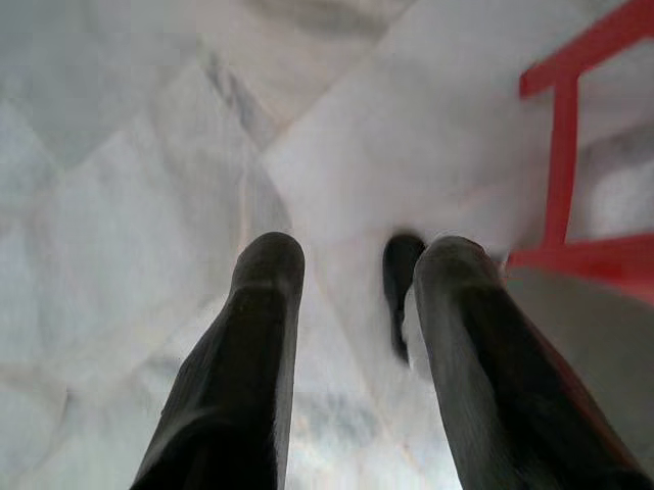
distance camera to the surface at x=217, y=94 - 66.0 cm.
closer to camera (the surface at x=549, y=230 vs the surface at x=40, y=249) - The surface at x=549, y=230.
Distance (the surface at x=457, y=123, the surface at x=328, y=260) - 28.4 cm.
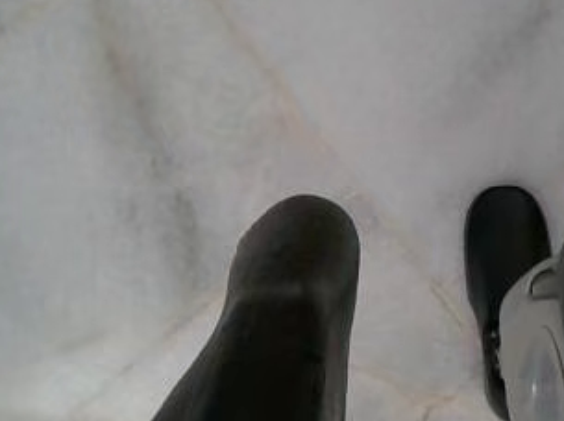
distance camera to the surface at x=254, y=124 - 66.1 cm.
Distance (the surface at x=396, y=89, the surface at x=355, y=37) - 5.6 cm.
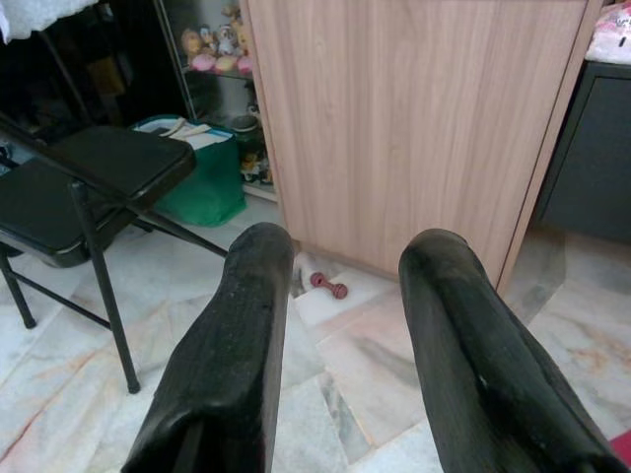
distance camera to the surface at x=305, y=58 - 76.1 cm.
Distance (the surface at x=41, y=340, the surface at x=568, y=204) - 131.0 cm.
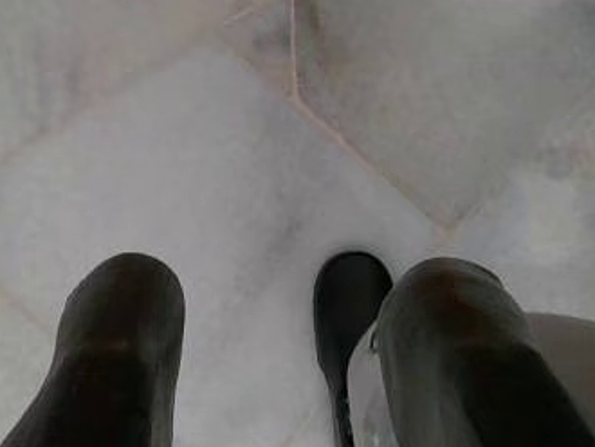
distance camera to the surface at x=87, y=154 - 62.7 cm.
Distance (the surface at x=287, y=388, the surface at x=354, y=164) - 20.0 cm.
